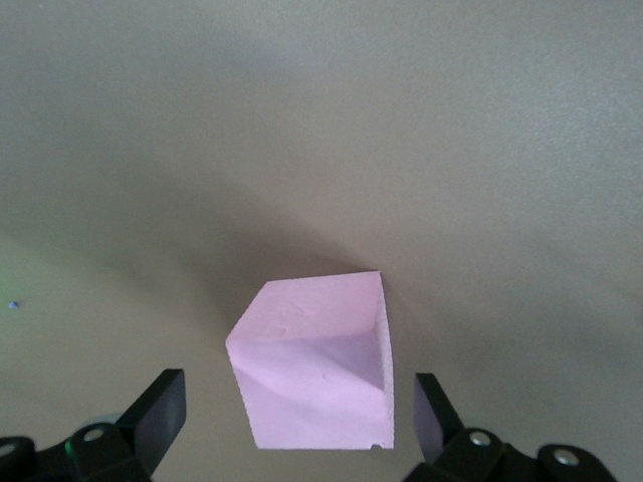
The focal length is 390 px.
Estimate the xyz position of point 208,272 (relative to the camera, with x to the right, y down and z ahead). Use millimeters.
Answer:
(-66, 16, 221)

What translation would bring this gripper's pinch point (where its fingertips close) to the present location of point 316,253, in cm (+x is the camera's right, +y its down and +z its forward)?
(0.6, -5.8, 4.3)

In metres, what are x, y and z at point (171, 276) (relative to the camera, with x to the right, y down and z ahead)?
(-0.089, 0.018, 0.226)

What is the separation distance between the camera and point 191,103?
191 millimetres

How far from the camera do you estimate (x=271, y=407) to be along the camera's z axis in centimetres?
17.0

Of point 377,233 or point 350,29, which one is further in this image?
point 377,233

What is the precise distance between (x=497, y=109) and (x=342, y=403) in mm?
144

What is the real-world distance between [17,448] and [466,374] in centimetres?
19.9

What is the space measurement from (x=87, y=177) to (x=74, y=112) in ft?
0.11

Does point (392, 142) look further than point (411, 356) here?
No

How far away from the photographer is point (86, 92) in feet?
0.65

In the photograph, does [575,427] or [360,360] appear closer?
[360,360]

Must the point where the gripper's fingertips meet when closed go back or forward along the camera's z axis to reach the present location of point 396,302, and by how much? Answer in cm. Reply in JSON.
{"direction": "forward", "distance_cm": 4.6}

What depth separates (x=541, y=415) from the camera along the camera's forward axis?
219 mm

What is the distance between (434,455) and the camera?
11.8 centimetres

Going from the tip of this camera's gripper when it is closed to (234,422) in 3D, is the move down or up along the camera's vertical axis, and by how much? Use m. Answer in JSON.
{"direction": "down", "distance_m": 0.055}

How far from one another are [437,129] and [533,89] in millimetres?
43

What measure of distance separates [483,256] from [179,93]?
171 millimetres

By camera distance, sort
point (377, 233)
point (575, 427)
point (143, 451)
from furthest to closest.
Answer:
point (575, 427) → point (377, 233) → point (143, 451)

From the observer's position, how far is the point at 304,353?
158 mm

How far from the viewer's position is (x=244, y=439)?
260 millimetres

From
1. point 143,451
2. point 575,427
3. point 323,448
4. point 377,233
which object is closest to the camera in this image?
point 143,451

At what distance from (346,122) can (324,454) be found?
20.8 cm

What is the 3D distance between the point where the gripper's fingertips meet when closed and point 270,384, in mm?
13

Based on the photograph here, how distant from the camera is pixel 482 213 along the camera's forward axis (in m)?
0.19

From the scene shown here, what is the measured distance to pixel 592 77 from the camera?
6.38 inches

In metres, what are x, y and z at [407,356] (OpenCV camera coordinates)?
(0.047, 0.063, 0.220)
